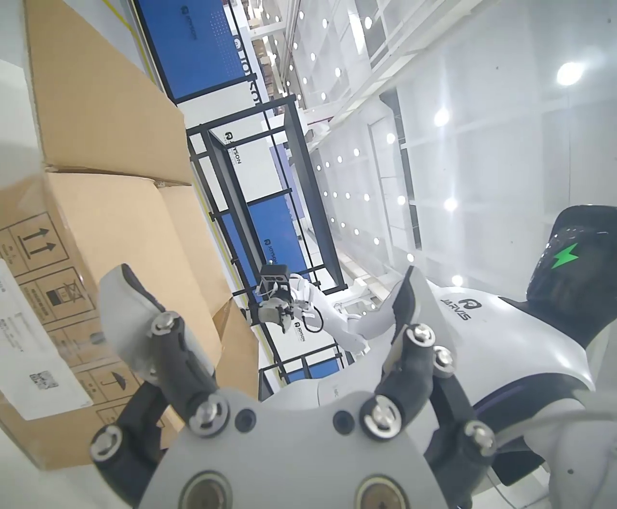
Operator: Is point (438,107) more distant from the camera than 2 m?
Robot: yes
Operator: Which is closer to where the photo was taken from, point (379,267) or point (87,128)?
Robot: point (87,128)
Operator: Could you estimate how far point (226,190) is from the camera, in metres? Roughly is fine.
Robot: about 0.9 m
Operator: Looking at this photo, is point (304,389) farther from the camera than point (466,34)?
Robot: no
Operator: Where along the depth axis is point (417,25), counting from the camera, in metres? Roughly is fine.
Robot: about 3.6 m
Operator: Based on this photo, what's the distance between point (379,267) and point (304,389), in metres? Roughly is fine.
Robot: about 6.7 m
